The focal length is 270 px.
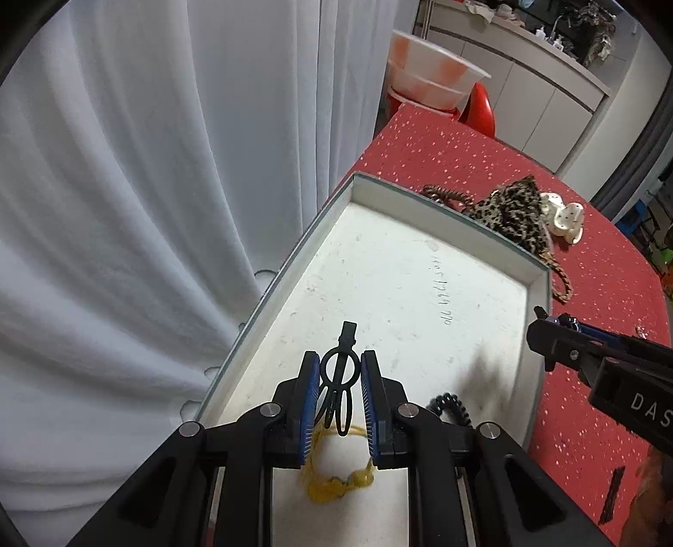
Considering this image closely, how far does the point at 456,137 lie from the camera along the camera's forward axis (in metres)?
0.36

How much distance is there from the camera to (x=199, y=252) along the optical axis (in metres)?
0.42

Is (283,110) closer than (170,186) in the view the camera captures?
No

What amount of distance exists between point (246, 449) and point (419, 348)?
6.13 inches

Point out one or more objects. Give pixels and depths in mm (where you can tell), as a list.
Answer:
- thin black clip (340,376): 120 mm
- yellow hair tie (338,479)
- black coiled hair tie (450,406)
- white tray (424,272): 218 mm

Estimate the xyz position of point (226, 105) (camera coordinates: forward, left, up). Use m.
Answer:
(0.284, 0.147, 0.228)

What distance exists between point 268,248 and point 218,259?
21.9 cm

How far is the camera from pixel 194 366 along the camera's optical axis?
54.3 centimetres

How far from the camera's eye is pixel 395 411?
7.4cm

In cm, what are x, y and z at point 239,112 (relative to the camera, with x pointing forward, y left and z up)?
(31.3, 13.8, 23.2)

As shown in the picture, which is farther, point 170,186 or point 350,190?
point 170,186

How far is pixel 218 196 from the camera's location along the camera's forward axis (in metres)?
0.34

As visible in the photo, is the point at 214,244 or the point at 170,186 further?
the point at 214,244

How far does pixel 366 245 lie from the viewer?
0.23 meters

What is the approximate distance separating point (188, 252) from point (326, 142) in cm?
42.1

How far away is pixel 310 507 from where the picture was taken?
0.409 feet

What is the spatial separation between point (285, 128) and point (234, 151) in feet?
0.34

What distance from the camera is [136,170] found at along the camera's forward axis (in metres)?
0.24
